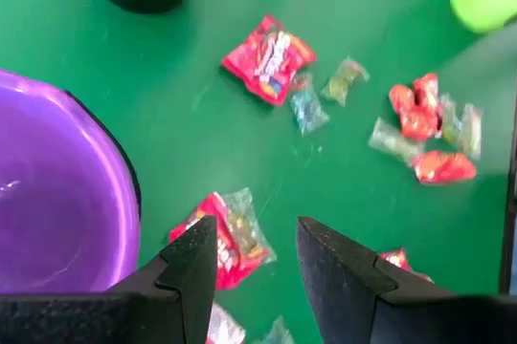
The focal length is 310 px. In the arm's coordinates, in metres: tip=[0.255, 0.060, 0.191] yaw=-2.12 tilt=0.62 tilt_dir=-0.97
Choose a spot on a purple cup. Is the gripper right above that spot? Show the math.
Purple cup: pixel (31, 228)
Spot straight below the gripper: (184, 237)
Offset right in the picture ≈ -0.128 m
Offset up in the picture ≈ 0.006 m
Picture right, in the arm's axes = (cos(yaw), sin(yaw)) = (cos(-2.12), sin(-2.12)) = (-0.522, -0.853)
Picture up, in the arm's axes = (-sin(yaw), cos(yaw)) = (0.853, -0.522)
Move = offset right · picture right + offset up · picture up = -0.128 · (-0.522, -0.853) + 0.006 · (0.853, -0.522) = (0.072, 0.106) m
Goal = tip + move = (0.255, 0.060) + (0.072, 0.106) = (0.327, 0.166) m
Distance to move = √(0.072² + 0.106²) = 0.128 m
Lined up (within 0.02 m)? 0.128 ≥ 0.02, so no
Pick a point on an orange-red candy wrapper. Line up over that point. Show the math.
Orange-red candy wrapper: pixel (264, 61)
Spot straight below the gripper: (184, 237)
Offset right in the picture ≈ 0.080 m
Offset up in the picture ≈ 0.186 m
Picture right, in the arm's axes = (cos(yaw), sin(yaw)) = (cos(-2.12), sin(-2.12)) = (-0.522, -0.853)
Picture up, in the arm's axes = (-sin(yaw), cos(yaw)) = (0.853, -0.522)
Move = offset right · picture right + offset up · picture up = 0.080 · (-0.522, -0.853) + 0.186 · (0.853, -0.522) = (0.117, -0.165) m
Goal = tip + move = (0.255, 0.060) + (0.117, -0.165) = (0.372, -0.105) m
Distance to move = √(0.117² + (-0.165)²) = 0.202 m
Lined up already (within 0.02 m)? 0.202 ≥ 0.02, so no
